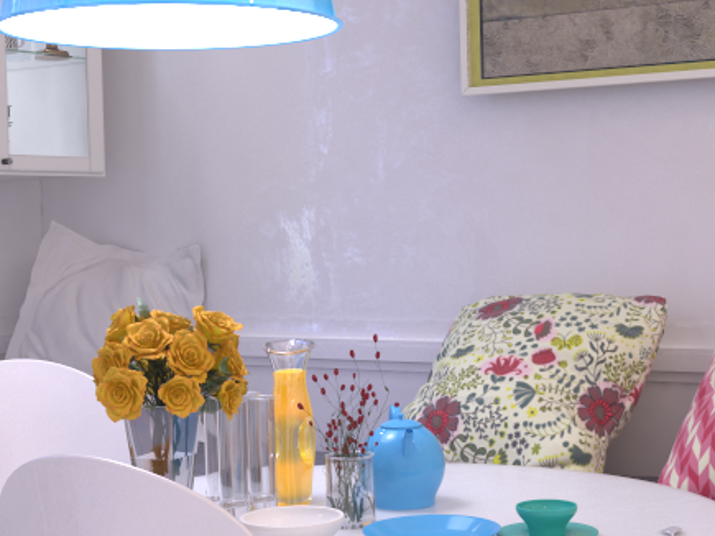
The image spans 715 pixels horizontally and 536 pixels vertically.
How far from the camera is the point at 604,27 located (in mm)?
3401

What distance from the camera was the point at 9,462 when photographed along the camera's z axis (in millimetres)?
2764

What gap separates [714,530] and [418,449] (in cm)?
48

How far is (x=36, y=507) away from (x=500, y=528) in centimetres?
69

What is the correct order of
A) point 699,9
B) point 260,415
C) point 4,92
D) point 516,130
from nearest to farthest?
1. point 260,415
2. point 699,9
3. point 516,130
4. point 4,92

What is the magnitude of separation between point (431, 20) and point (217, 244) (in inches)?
36.2

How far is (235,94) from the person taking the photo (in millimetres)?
4102

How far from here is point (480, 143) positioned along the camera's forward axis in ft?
12.0

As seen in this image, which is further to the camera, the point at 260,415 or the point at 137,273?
the point at 137,273

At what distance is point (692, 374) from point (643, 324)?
0.80 ft

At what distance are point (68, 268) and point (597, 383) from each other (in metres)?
1.81

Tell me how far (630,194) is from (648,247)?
0.44ft

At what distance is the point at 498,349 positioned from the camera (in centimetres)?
326

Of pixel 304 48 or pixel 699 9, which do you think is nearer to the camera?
pixel 699 9

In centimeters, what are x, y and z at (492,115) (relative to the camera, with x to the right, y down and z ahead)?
(34, -38, 365)

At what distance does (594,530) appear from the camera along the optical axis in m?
2.06

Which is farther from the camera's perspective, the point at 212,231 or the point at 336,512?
the point at 212,231

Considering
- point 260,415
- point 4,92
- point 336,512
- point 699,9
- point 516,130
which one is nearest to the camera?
point 336,512

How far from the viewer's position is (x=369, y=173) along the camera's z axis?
12.7 ft

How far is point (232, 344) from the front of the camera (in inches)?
87.0

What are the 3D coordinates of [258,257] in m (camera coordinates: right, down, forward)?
(-0.27, -0.03, 4.08)

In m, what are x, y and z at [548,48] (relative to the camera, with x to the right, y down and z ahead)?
(0.46, -0.53, 3.48)

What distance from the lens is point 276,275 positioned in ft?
13.3
